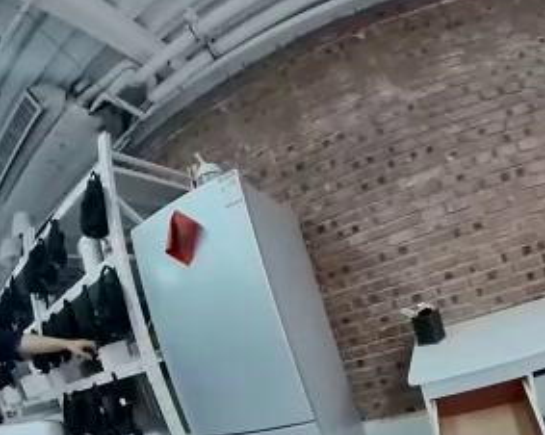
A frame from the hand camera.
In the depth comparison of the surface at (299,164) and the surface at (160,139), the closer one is the surface at (299,164).
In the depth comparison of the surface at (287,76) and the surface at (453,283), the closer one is the surface at (453,283).
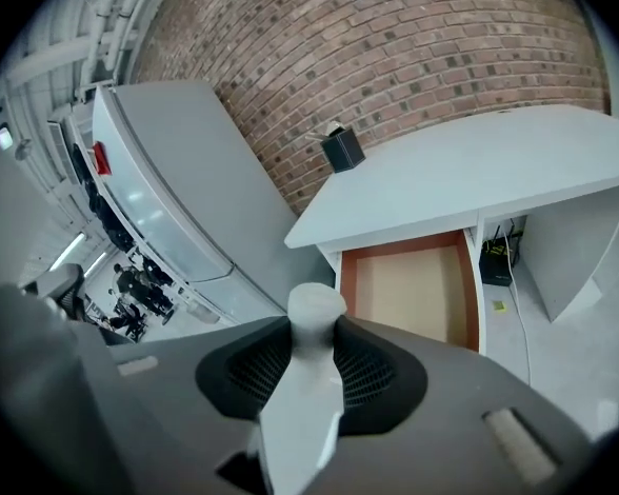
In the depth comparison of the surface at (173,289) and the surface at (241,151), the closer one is the surface at (241,151).
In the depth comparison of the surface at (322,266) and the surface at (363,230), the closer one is the surface at (363,230).
